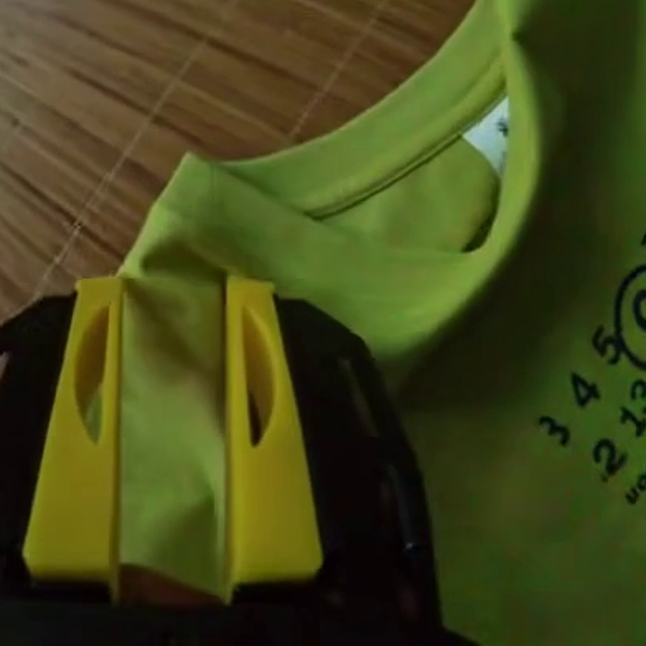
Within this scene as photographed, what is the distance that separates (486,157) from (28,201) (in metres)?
0.26

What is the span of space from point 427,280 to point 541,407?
3.24 inches

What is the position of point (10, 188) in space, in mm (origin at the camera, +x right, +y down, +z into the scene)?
(-191, -85, 234)

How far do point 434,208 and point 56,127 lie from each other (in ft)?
0.73

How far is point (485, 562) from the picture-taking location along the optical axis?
217 millimetres

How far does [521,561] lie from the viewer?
21.6cm

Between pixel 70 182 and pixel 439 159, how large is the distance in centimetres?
20.4

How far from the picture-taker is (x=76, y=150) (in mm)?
233

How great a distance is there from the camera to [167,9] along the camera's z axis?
231 millimetres

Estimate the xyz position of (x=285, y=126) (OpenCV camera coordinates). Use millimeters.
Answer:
(-15, -101, 227)

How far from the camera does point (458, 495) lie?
0.22 m

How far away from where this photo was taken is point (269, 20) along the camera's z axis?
228mm

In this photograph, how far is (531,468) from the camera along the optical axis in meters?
0.22

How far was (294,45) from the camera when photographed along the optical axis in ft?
0.75

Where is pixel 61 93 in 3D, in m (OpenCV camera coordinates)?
(-0.156, -0.147, 0.233)

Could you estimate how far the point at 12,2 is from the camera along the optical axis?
0.24 metres

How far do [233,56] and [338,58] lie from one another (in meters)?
0.06

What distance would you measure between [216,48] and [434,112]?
0.12 m
